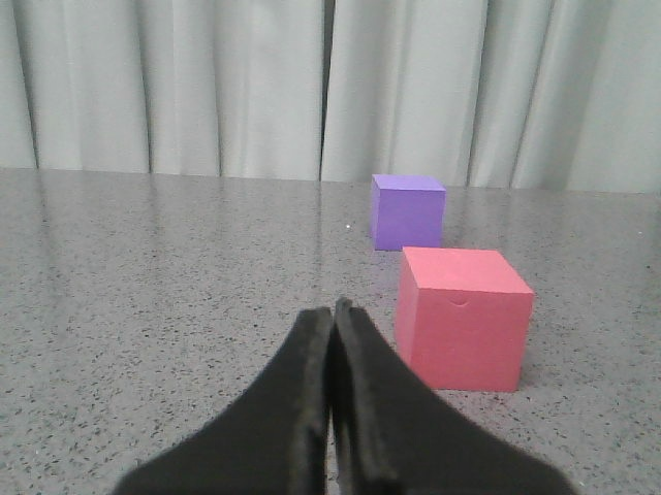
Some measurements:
In terms of distance to the camera, between the spot at (x=123, y=432) and the spot at (x=602, y=281) the larger belongs to the spot at (x=602, y=281).
The range from the camera to the spot at (x=237, y=273) is 41.2 cm.
Looking through the camera, the spot at (x=455, y=99) is about 68.0 cm away.
Of the spot at (x=514, y=397) and the spot at (x=170, y=79), the one farther from the camera is the spot at (x=170, y=79).
Going straight from the spot at (x=170, y=79) to the spot at (x=237, y=273) covers 40.3 cm.
In the real scene, the spot at (x=602, y=281) and the spot at (x=455, y=99) are separated by 33.5 cm, point to point.
From the spot at (x=514, y=397) to the spot at (x=485, y=33) it is 53.4 cm.
